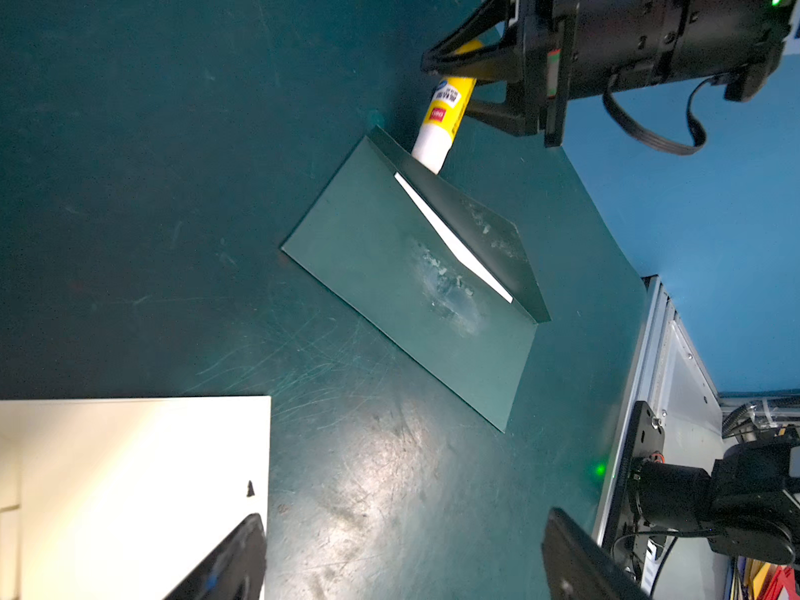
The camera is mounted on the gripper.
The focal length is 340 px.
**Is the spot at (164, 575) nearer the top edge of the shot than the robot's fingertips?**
No.

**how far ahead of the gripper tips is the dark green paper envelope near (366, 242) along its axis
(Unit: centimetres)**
Ignoring sideways offset, the dark green paper envelope near (366, 242) is ahead of the fingertips along the tool axis by 16.9 cm.

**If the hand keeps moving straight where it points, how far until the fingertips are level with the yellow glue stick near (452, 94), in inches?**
The forward offset of the yellow glue stick near (452, 94) from the gripper's fingertips along the gripper's axis is 8.6 in.

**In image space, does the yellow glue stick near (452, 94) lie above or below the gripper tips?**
The yellow glue stick near (452, 94) appears above the gripper tips in the image.

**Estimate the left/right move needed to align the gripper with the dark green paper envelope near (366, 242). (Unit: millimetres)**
The side-to-side move that centers the gripper on the dark green paper envelope near (366, 242) is 27 mm to the left.

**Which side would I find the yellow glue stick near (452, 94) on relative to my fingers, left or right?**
The yellow glue stick near (452, 94) lies to the gripper's right.

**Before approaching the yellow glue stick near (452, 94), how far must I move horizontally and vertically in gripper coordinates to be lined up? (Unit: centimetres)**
The sideways and vertical offset from the gripper's axis to the yellow glue stick near (452, 94) is 3.4 cm to the right and 11.6 cm up.

